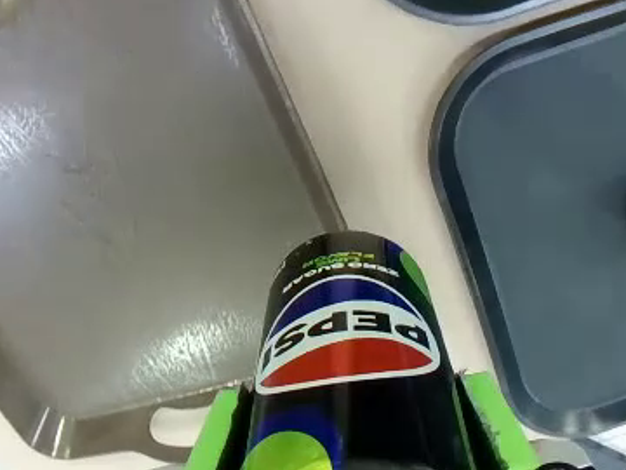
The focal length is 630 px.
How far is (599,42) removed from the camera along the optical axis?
27.8 cm

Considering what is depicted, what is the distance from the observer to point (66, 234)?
14.08 inches

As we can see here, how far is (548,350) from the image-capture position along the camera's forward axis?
1.197 ft

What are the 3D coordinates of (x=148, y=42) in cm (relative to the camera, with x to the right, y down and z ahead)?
(-8.3, -9.7, 30.0)

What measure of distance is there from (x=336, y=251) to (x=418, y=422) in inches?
2.91

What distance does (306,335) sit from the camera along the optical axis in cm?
13.4

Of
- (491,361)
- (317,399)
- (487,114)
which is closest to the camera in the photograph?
(317,399)

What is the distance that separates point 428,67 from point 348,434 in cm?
23.1

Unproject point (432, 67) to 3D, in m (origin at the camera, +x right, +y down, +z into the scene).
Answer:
(0.058, -0.082, 0.295)

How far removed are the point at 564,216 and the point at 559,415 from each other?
14.8 centimetres

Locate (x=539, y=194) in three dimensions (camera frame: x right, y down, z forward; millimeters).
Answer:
(120, -22, 318)

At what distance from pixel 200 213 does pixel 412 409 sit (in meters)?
0.25

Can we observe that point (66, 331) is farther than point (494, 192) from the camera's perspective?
Yes

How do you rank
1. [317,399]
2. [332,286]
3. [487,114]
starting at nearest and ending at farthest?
1. [317,399]
2. [332,286]
3. [487,114]

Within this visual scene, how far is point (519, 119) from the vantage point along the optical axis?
0.987 ft

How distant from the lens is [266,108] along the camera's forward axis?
1.021 feet

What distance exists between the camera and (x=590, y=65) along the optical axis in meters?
0.28

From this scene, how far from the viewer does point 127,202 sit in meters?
0.34

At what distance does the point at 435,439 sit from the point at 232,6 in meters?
0.24

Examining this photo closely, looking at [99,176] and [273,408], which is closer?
[273,408]

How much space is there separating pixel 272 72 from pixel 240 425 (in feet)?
0.69

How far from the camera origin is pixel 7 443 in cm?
46.6

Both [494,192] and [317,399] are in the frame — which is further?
[494,192]
